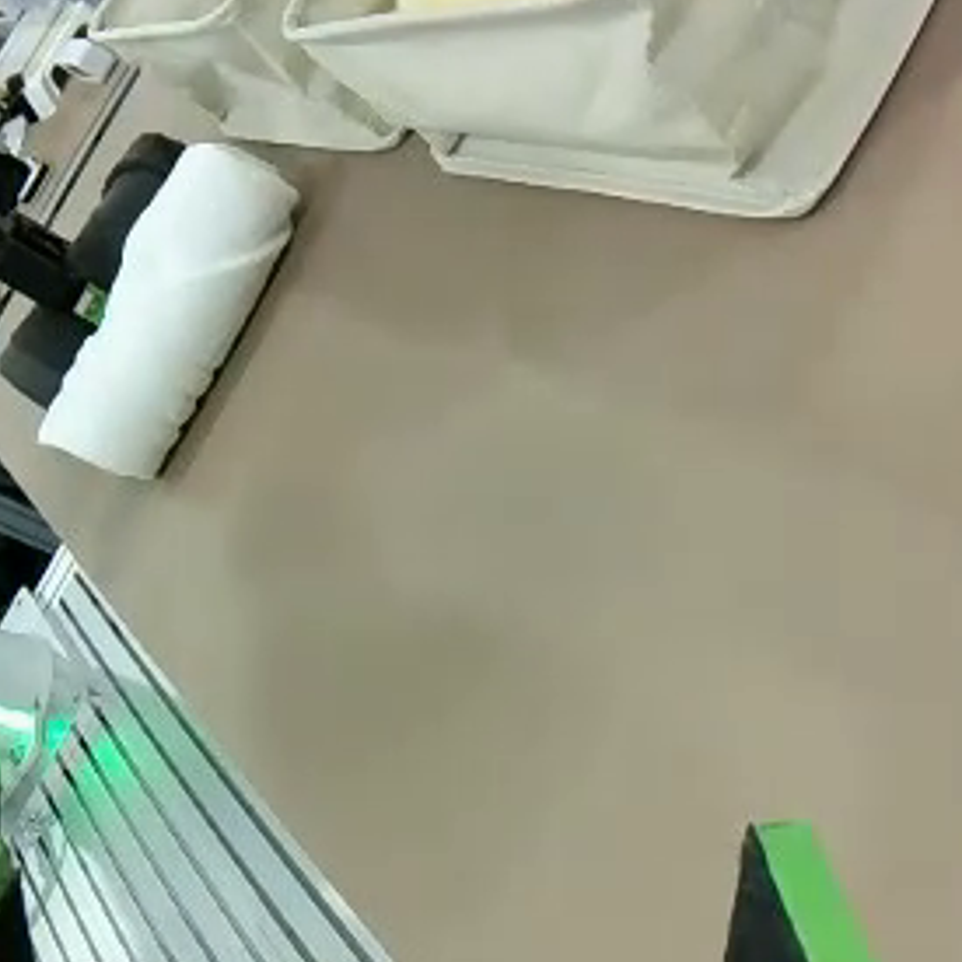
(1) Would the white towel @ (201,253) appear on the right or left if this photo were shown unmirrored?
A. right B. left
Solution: B. left
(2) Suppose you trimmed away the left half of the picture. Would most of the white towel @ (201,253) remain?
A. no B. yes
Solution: A. no
